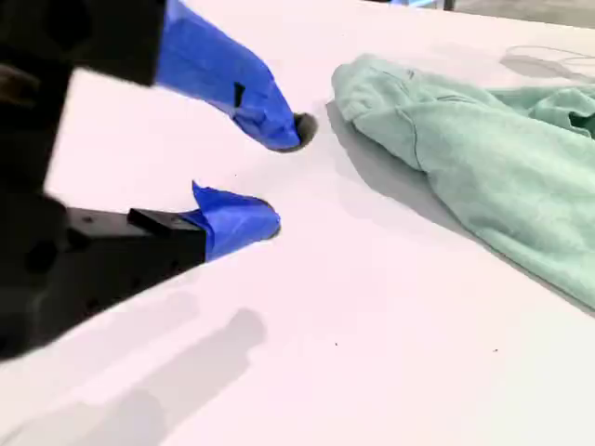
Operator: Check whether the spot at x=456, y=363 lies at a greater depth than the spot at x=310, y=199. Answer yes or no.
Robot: No
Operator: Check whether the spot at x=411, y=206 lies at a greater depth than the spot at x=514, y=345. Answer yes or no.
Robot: Yes
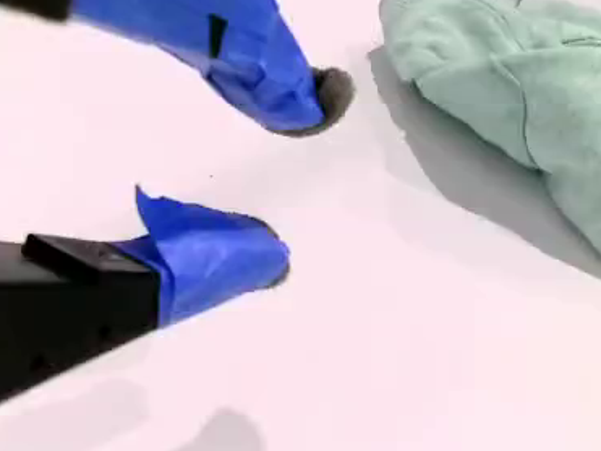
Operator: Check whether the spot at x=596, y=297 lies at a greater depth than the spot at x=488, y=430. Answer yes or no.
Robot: Yes
